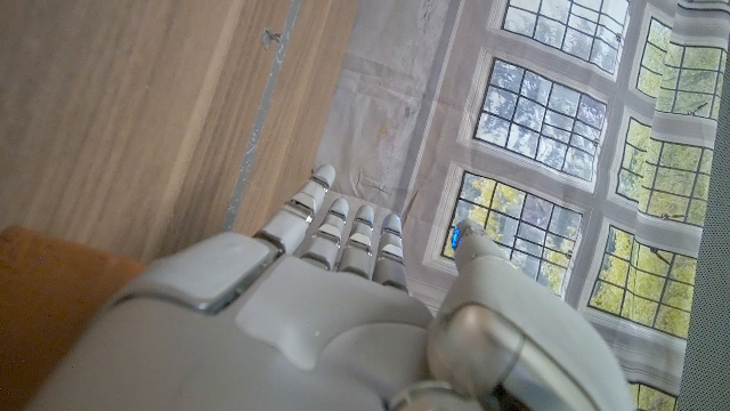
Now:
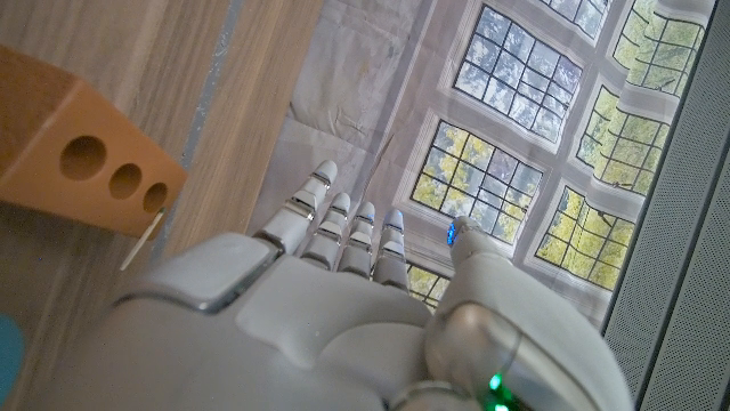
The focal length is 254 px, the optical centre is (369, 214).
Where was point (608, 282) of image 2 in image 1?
[679, 329]
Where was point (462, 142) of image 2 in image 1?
[490, 191]
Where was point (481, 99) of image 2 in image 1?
[505, 146]
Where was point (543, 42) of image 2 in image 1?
[561, 84]
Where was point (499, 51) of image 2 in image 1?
[516, 99]
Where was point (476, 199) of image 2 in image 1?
[513, 249]
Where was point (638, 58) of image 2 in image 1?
[662, 86]
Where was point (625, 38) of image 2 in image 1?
[645, 69]
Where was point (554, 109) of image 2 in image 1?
[584, 146]
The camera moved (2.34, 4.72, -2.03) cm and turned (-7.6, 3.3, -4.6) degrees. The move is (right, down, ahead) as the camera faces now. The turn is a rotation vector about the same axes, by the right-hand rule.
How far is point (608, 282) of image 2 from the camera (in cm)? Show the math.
Match in image 1: (679, 329)
Lens distortion: small, but non-square pixels can throw off triangulation
Depth ≈ 64.3 cm
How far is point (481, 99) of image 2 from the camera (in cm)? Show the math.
Match in image 1: (505, 146)
Lens distortion: small, but non-square pixels can throw off triangulation
Depth ≈ 52.6 cm
